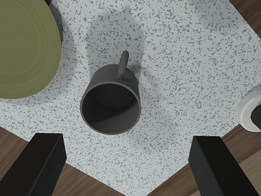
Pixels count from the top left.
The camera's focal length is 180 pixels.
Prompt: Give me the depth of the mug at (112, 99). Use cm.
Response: 35.9 cm

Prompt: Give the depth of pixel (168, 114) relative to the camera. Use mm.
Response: 381 mm

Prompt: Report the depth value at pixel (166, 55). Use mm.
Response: 328 mm

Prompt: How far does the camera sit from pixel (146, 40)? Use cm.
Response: 31.6 cm

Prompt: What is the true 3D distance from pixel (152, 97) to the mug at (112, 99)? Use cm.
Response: 7.9 cm

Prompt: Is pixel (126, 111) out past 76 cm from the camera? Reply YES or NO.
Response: NO

